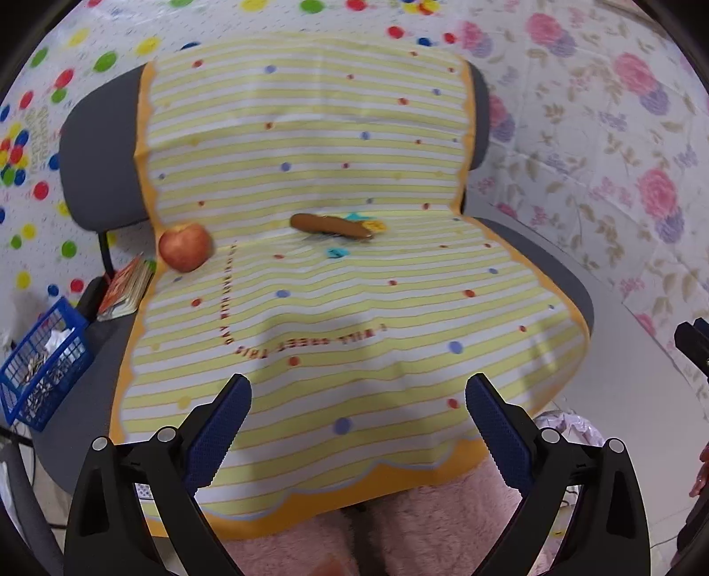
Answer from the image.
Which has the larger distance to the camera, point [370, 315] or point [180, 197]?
point [180, 197]
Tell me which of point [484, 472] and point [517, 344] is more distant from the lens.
point [517, 344]
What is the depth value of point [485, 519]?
~156 mm
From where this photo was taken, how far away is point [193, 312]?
~281 mm
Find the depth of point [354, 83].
~329 mm
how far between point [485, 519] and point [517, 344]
~184 mm
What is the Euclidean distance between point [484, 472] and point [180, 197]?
~510 mm
